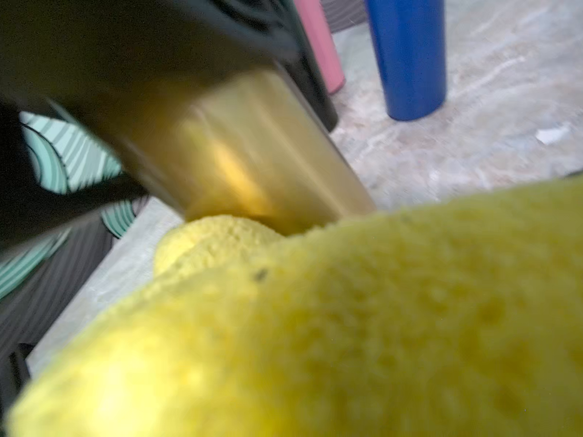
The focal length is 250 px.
Question: Guess how far pixel x=480, y=94 is from the lens.
Options: 10 in | 6 in | 3 in | 17 in
Answer: 10 in

Question: Looking at this photo, would you say pixel x=559, y=78 is nearer to the camera than pixel x=270, y=121?
Options: No | Yes
Answer: No

Question: distance camera the gold thermos seen at x=248, y=150
Options: 3 in | 6 in
Answer: 3 in

Question: Pixel x=277, y=102 and pixel x=453, y=147: which one is nearer to the camera?
Options: pixel x=277, y=102 | pixel x=453, y=147
Answer: pixel x=277, y=102

Question: depth check: pixel x=423, y=189 beyond pixel x=78, y=168?
Options: Yes | No
Answer: No

Question: Please estimate how far pixel x=78, y=168 lies from the gold thermos seen at x=248, y=150.
Options: 13 in | 8 in | 21 in
Answer: 21 in

Question: How far is pixel x=453, y=147 from pixel x=277, y=102?
Options: 13 in | 9 in | 31 in | 20 in
Answer: 9 in

